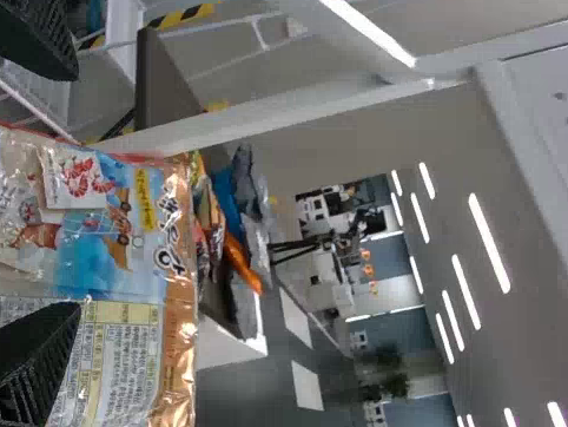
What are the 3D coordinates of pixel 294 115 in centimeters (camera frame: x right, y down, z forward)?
(0.6, -5.9, 27.4)

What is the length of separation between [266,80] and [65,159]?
5.880 ft

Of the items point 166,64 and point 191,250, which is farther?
point 166,64

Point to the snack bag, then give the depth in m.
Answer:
(119, 310), 0.223 m

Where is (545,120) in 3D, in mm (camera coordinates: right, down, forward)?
(131, -47, 236)

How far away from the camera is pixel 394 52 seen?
0.805ft

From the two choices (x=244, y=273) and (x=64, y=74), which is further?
(x=244, y=273)

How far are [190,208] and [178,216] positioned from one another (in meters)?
0.02

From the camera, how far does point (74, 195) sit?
0.23 meters

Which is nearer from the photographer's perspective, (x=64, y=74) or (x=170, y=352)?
(x=64, y=74)

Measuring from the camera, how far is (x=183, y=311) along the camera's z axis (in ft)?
0.81

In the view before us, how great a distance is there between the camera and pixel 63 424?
0.20 meters

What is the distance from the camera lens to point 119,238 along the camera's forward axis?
0.777 feet

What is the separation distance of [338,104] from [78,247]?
0.529 ft

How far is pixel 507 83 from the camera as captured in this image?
24.8cm

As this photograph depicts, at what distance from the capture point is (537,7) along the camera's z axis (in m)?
1.75

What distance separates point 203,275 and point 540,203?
1.00 meters

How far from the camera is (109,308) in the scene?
22.0 centimetres
